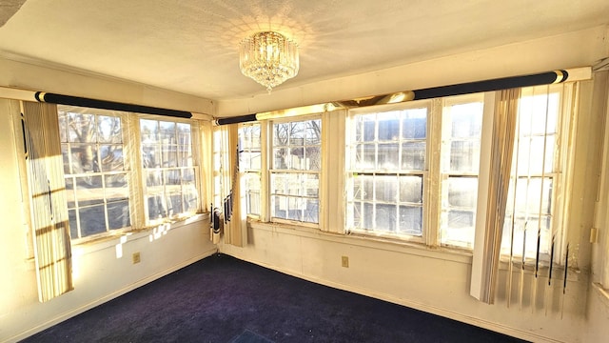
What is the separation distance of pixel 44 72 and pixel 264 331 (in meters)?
3.06

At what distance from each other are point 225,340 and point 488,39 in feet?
10.5

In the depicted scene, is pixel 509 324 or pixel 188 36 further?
pixel 509 324

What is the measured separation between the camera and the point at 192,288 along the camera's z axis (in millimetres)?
2865

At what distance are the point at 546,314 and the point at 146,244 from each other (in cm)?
398

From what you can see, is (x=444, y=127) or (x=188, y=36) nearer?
(x=188, y=36)

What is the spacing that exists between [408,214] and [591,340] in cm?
144

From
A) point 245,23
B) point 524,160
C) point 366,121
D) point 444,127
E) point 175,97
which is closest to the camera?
point 245,23

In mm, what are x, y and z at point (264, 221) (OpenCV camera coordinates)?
(-553, 683, 3330)

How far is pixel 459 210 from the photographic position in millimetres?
2211

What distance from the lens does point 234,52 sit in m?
1.98

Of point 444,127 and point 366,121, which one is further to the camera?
point 366,121

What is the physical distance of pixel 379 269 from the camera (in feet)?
8.39

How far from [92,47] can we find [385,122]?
257cm

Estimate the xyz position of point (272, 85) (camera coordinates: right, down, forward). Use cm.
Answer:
(-21, -58, 163)

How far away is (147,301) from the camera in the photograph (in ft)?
8.55

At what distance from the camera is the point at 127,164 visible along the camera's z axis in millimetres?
2816

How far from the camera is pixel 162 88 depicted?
304 cm

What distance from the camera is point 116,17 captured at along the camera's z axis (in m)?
1.46

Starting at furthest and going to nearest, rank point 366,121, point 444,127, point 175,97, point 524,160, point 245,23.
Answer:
1. point 175,97
2. point 366,121
3. point 444,127
4. point 524,160
5. point 245,23

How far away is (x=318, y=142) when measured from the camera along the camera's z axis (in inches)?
115

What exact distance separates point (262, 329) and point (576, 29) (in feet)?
11.0

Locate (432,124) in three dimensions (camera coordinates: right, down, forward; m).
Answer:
(1.17, -0.43, 2.23)
